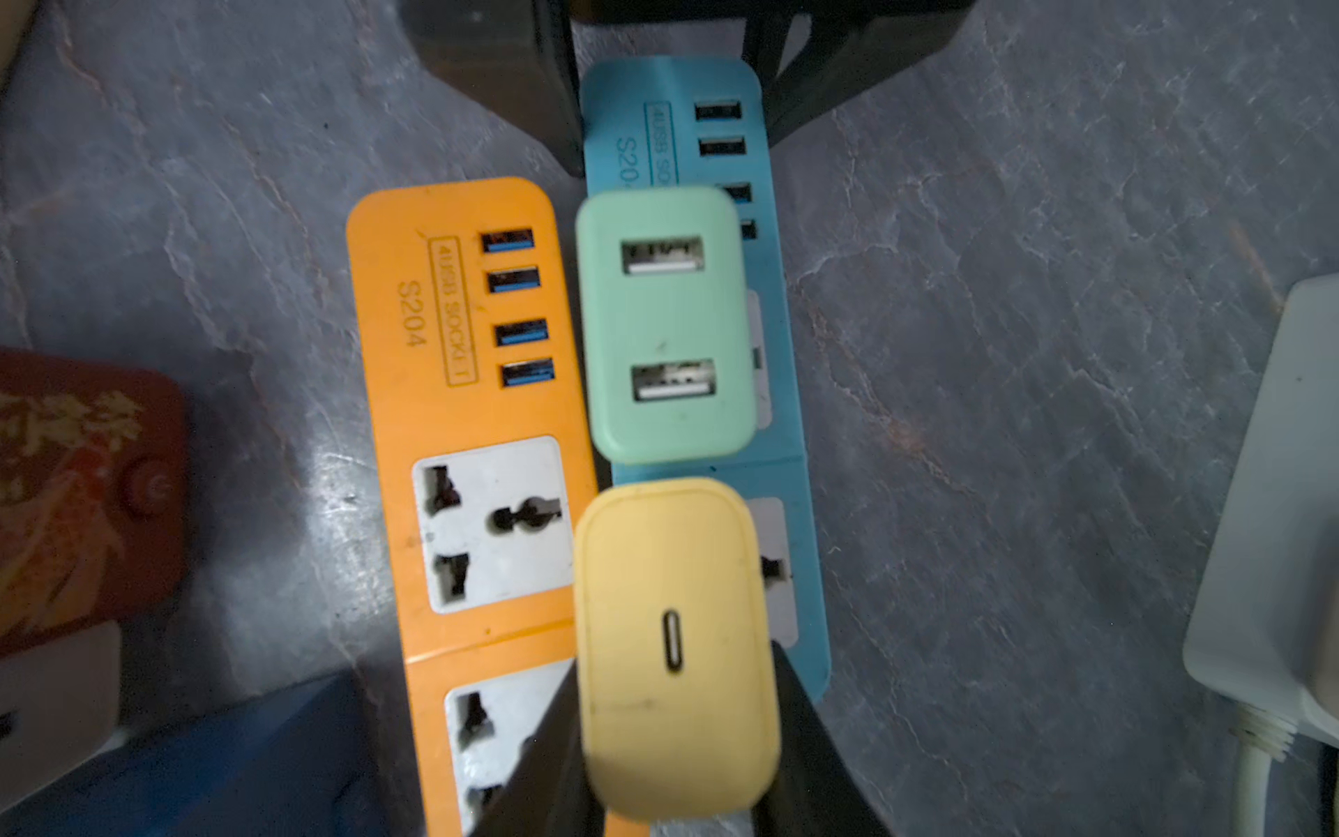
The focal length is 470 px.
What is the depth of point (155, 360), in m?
0.126
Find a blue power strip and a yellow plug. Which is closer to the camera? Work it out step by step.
Blue power strip: pixel (671, 114), depth ≈ 11.4 cm
Yellow plug: pixel (681, 719), depth ≈ 6.5 cm
Compare the depths: 6.5 < 11.4
Answer: yellow plug
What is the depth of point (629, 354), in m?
0.078
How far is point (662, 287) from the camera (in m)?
0.079
